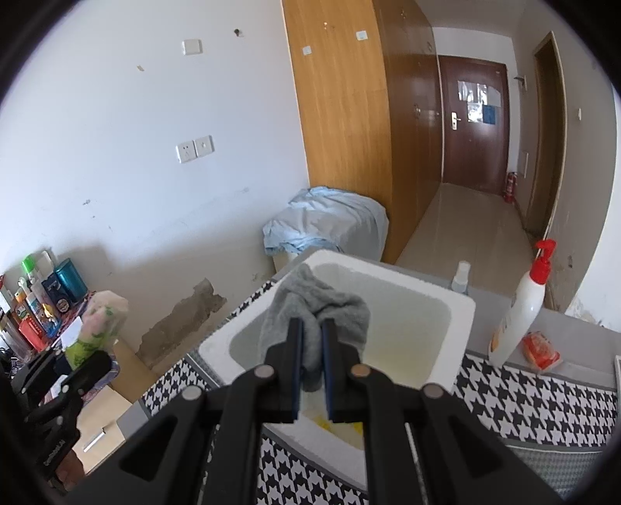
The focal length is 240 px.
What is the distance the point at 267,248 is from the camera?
128.4cm

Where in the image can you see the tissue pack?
(98, 325)

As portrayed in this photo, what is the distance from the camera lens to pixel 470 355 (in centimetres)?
27.9

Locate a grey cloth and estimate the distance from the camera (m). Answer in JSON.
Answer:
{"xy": [314, 306], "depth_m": 0.126}

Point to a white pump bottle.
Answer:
(519, 311)

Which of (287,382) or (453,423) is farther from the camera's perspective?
(287,382)

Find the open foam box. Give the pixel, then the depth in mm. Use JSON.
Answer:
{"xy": [447, 311], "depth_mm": 176}

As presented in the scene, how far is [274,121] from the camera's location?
1153 mm

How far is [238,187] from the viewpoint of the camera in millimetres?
1119

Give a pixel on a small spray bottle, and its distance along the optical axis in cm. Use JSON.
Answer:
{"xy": [461, 276], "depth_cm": 26.7}

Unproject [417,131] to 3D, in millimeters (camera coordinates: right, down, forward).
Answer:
(824, -1029, 1493)

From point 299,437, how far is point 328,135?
4.770ft

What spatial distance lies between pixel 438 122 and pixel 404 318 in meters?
3.18

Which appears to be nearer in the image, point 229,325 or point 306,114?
point 229,325

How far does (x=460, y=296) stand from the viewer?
180 mm

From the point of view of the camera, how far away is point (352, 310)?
5.07 inches

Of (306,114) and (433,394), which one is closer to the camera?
(433,394)

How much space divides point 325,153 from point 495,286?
1483 mm

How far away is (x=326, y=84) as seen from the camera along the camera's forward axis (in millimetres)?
1068

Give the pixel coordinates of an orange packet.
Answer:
(542, 350)

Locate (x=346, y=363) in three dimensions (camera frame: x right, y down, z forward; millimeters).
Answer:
(13, 38, 84)

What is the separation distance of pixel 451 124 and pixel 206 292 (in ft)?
11.71

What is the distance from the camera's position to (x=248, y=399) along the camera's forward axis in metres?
0.06
